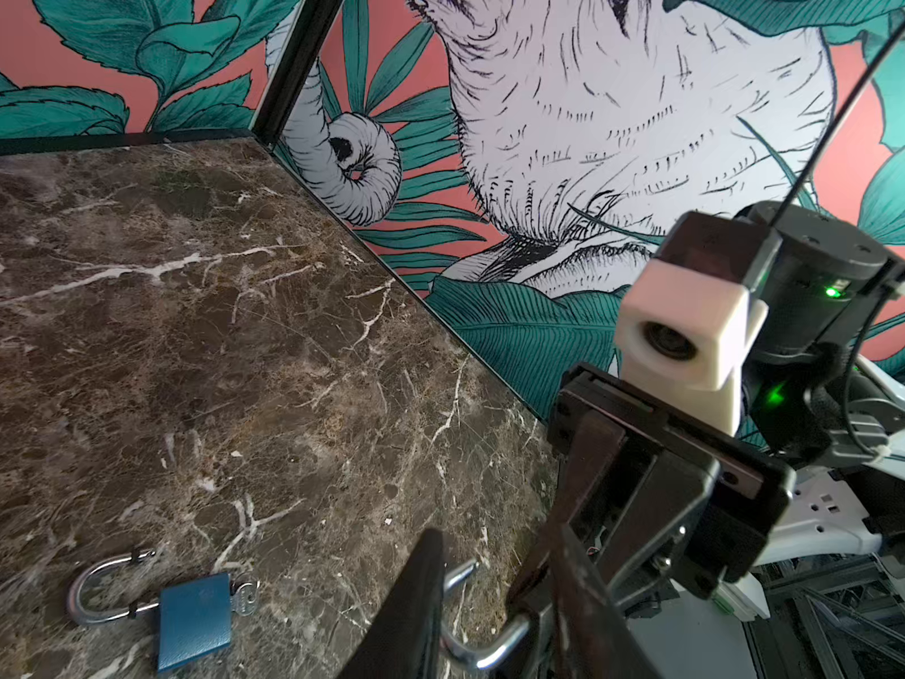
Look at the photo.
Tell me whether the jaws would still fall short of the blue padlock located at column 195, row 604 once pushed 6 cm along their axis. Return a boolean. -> true
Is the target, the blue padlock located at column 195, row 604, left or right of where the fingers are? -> left
